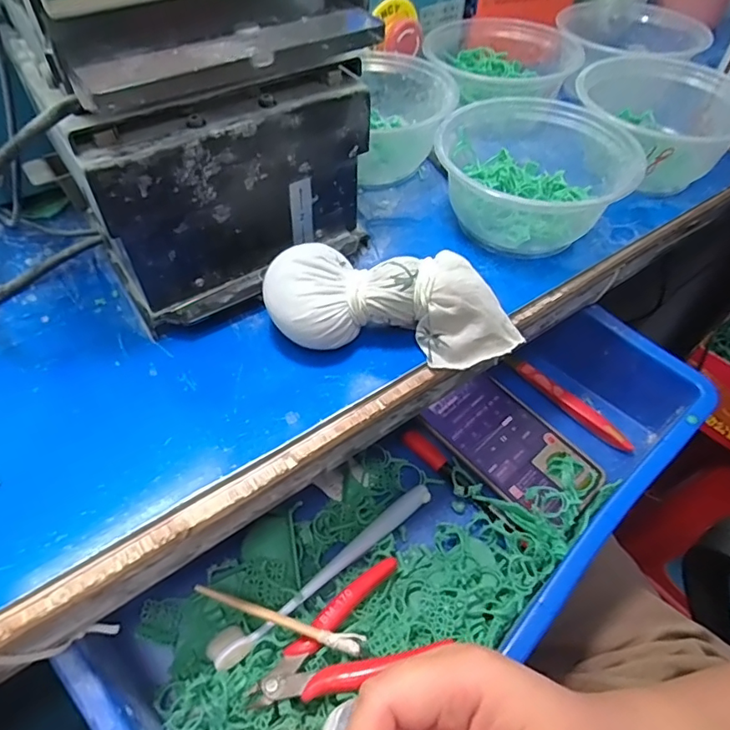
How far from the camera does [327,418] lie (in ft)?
0.947

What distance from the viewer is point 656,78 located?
441 millimetres

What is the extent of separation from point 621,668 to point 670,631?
61 millimetres

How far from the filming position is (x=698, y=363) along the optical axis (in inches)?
23.01

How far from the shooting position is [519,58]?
0.509 meters

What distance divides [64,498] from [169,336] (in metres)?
0.110

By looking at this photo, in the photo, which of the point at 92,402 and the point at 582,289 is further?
the point at 582,289

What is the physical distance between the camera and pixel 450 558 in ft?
1.220

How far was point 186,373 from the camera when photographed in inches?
12.01

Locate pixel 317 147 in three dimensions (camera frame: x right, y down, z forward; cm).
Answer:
(-2.7, -12.4, 29.7)

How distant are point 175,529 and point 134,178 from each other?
6.66 inches

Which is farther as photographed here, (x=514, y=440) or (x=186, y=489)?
(x=514, y=440)

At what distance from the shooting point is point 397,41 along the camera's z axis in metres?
0.441

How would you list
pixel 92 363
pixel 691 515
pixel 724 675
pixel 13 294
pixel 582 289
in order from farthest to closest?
pixel 691 515 → pixel 582 289 → pixel 13 294 → pixel 92 363 → pixel 724 675

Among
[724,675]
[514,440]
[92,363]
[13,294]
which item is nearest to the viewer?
[724,675]

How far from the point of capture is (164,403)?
0.957ft

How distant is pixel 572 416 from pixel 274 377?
0.894 ft

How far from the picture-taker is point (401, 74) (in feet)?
1.461

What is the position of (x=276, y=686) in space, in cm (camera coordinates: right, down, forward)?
(-5.0, 18.4, 29.9)

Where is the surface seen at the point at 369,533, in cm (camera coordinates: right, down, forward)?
(0.3, 12.2, 37.8)

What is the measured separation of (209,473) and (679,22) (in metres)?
0.567

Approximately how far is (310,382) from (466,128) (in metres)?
0.236

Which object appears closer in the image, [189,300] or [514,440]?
[189,300]
